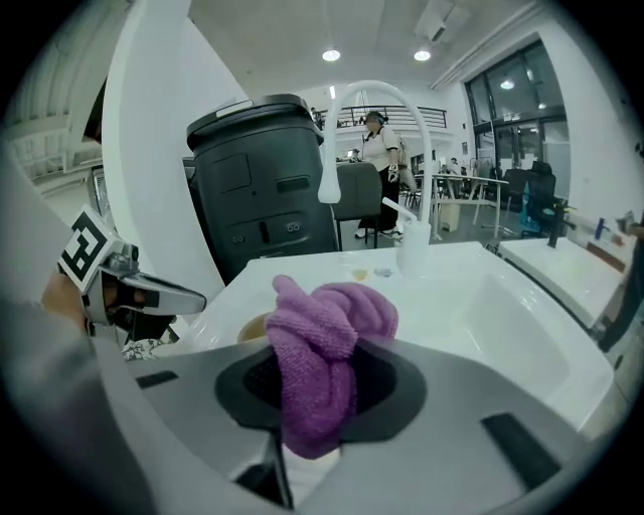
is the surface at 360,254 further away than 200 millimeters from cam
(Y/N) Y.
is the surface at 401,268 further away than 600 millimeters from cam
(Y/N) N.
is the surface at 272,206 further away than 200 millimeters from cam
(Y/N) Y.
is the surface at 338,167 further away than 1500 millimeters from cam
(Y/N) N.
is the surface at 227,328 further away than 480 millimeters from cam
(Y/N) N.
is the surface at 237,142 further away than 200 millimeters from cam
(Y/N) Y.
